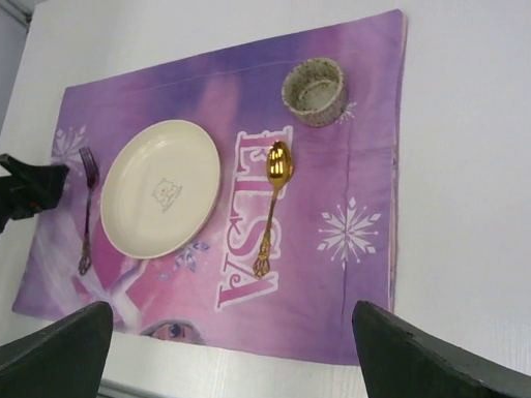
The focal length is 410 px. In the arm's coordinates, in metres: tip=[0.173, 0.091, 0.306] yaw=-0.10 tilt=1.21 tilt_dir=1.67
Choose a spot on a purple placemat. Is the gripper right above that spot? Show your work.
Purple placemat: at (198, 295)
Going straight down, the gripper lands at: (368, 346)
Error right in the image ≈ -0.200 m
Error up in the image ≈ 0.067 m
Image right, in the arm's axes = (cos(yaw), sin(yaw)) = (cos(-0.10), sin(-0.10)) = (0.995, -0.100)
Image up, in the arm's axes = (-sin(yaw), cos(yaw)) = (0.100, 0.995)
Move = error right × image right + error up × image up = -0.200 × (0.995, -0.100) + 0.067 × (0.100, 0.995) = (-0.192, 0.087) m
New position = tip + move = (0.173, 0.091) + (-0.192, 0.087) = (-0.019, 0.178) m
Distance to move = √((-0.192)² + 0.087²) = 0.211 m
Lined up (within 0.02 m)? 0.211 ≥ 0.02, so no
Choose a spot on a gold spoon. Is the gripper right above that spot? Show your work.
Gold spoon: at (278, 159)
Going straight down, the gripper lands at: (368, 346)
Error right in the image ≈ -0.081 m
Error up in the image ≈ 0.216 m
Image right, in the arm's axes = (cos(yaw), sin(yaw)) = (cos(-0.10), sin(-0.10)) = (0.995, -0.100)
Image up, in the arm's axes = (-sin(yaw), cos(yaw)) = (0.100, 0.995)
Move = error right × image right + error up × image up = -0.081 × (0.995, -0.100) + 0.216 × (0.100, 0.995) = (-0.059, 0.223) m
New position = tip + move = (0.173, 0.091) + (-0.059, 0.223) = (0.114, 0.314) m
Distance to move = √((-0.059)² + 0.223²) = 0.231 m
Lined up (within 0.02 m)? 0.231 ≥ 0.02, so no
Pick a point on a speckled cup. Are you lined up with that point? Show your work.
Speckled cup: at (314, 87)
Going straight down, the gripper lands at: (368, 346)
Error right in the image ≈ -0.036 m
Error up in the image ≈ 0.310 m
Image right, in the arm's axes = (cos(yaw), sin(yaw)) = (cos(-0.10), sin(-0.10)) = (0.995, -0.100)
Image up, in the arm's axes = (-sin(yaw), cos(yaw)) = (0.100, 0.995)
Move = error right × image right + error up × image up = -0.036 × (0.995, -0.100) + 0.310 × (0.100, 0.995) = (-0.005, 0.312) m
New position = tip + move = (0.173, 0.091) + (-0.005, 0.312) = (0.168, 0.403) m
Distance to move = √((-0.005)² + 0.312²) = 0.312 m
Lined up (within 0.02 m)? 0.312 ≥ 0.02, so no
